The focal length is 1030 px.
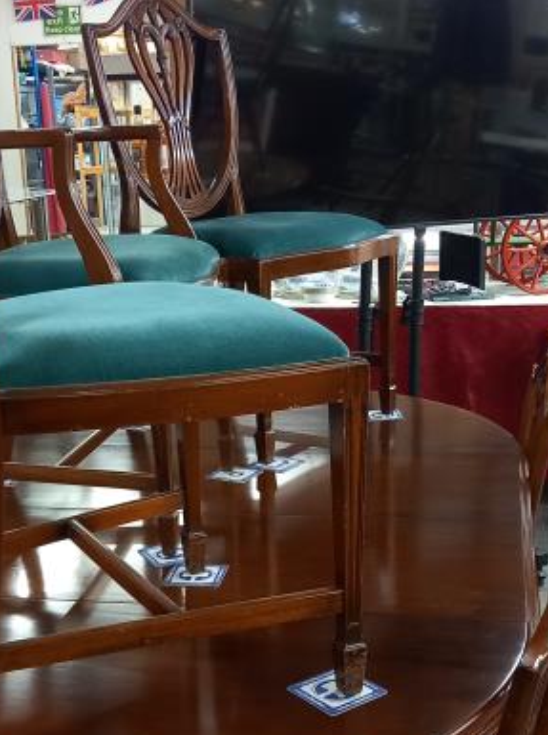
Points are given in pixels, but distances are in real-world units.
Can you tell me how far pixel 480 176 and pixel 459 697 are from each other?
252 centimetres

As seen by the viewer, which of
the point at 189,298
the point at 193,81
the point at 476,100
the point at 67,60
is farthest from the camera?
the point at 67,60

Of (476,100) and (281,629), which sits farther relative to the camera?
(476,100)

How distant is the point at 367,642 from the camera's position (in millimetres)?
1323

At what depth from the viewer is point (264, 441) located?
220 centimetres

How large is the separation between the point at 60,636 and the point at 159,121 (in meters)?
1.81

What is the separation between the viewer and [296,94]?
3161mm

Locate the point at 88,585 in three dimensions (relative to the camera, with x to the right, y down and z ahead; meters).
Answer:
(-0.29, 0.34, 1.59)

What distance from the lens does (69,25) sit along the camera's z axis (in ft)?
29.6

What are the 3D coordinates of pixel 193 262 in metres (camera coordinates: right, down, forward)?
(-0.15, -0.19, 1.95)

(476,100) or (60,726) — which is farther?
(476,100)

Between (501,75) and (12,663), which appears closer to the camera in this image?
(12,663)

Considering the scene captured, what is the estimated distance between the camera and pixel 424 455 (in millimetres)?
2219

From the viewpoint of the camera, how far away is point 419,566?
1583 millimetres

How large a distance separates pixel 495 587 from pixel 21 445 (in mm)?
1464

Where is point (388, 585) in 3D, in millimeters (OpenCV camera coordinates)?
(172, 326, 1508)

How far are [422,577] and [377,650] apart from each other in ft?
0.85

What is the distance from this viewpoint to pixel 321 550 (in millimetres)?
1662

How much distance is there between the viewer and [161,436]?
1.78m

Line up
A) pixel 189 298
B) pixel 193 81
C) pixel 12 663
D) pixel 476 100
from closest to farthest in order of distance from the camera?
pixel 12 663 → pixel 189 298 → pixel 193 81 → pixel 476 100

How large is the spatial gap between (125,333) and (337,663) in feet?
1.52

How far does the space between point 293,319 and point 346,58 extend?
220 cm

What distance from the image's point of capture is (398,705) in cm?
116
